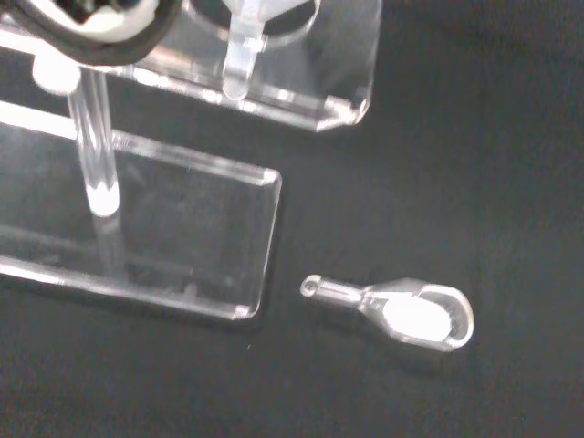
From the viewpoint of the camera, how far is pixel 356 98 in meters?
0.167

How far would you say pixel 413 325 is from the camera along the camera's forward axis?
34.2cm

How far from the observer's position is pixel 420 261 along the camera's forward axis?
1.204 feet

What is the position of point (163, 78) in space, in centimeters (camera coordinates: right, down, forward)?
(-3.8, -4.1, 16.3)

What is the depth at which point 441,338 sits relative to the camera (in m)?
0.343

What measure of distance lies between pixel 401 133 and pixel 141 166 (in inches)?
7.28

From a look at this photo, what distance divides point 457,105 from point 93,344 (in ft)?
1.007

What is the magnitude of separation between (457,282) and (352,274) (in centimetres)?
7.2

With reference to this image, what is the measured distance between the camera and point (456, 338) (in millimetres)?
342

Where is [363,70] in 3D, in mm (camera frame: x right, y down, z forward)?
(21, -46, 171)

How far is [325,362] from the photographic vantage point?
32.5 cm

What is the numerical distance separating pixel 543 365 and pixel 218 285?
21.2 cm

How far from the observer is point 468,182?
1.320 ft

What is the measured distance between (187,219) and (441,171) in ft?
0.604

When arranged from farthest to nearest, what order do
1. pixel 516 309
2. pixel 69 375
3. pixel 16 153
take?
1. pixel 516 309
2. pixel 16 153
3. pixel 69 375

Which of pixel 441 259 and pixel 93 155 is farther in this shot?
pixel 441 259

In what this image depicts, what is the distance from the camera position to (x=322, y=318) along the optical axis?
13.20 inches

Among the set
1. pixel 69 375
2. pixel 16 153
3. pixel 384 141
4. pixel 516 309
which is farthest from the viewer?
pixel 384 141

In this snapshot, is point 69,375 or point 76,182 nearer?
point 69,375

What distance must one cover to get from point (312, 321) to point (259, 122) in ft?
0.461

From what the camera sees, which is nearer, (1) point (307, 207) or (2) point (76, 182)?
(2) point (76, 182)

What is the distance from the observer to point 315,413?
313 millimetres

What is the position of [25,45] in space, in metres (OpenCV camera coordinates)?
(-0.079, -0.051, 0.164)
